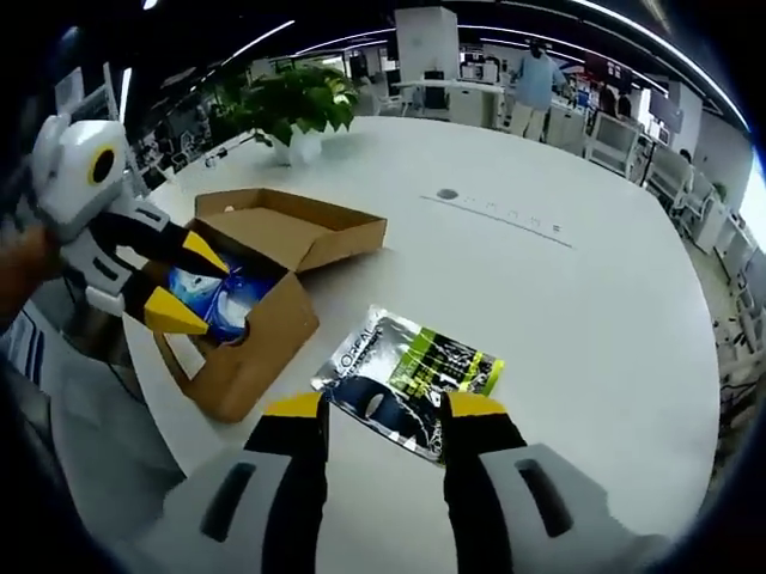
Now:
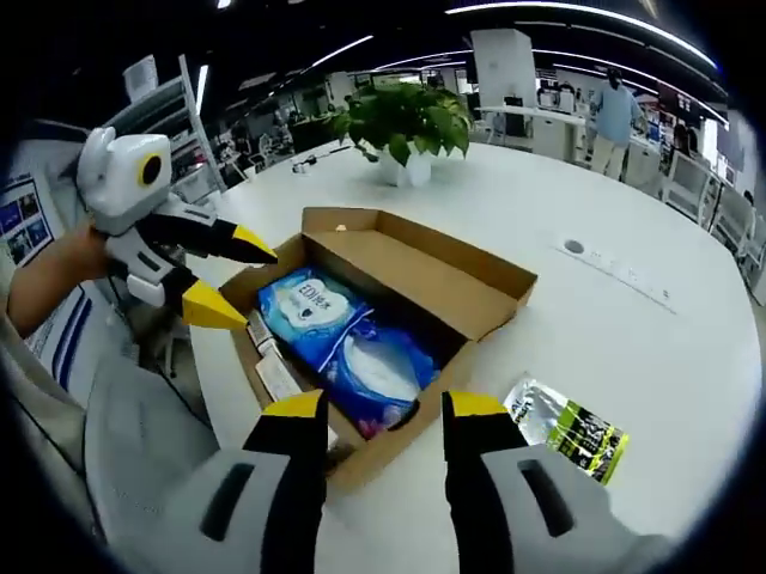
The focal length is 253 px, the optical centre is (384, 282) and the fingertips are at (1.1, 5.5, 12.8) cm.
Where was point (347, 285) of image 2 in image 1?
[227, 253]
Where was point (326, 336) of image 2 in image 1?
[210, 295]
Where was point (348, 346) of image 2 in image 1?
[223, 298]
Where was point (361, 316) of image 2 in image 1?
[232, 273]
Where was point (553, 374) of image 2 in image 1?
[405, 304]
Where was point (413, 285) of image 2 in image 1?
[267, 241]
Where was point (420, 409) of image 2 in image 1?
[251, 328]
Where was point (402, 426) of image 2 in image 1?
[242, 344]
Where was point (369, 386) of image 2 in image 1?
[231, 324]
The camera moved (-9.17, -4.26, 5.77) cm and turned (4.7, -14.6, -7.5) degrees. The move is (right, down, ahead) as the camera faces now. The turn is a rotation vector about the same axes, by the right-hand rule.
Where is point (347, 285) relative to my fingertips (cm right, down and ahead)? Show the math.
Match in image 1: (227, 253)
Lens distortion: too large to triangulate
Depth ≈ 31.6 cm
Right of the camera = (x - centre x) × depth / focal length = (347 - 384) × 31.6 / 253 = -4.6 cm
Down from the camera = (y - centre y) × depth / focal length = (285 - 282) × 31.6 / 253 = 0.4 cm
From the fingertips = (right, down, depth) - fingertips = (-4.6, 0.4, 31.6) - (1.1, 5.5, 12.8) = (-5.7, -5.1, 18.8) cm
Would closing now pinch that exact spot? no
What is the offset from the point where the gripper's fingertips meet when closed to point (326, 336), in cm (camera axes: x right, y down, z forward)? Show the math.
Match in image 1: (210, 295)
Lens distortion: too large to triangulate
Depth ≈ 26.2 cm
Right of the camera ≈ -6.2 cm
Down from the camera ≈ 5.8 cm
From the fingertips = (right, down, depth) - fingertips = (-6.2, 5.8, 26.2) - (1.1, 5.5, 12.8) = (-7.3, 0.3, 13.4) cm
Would closing now pinch that exact spot? no
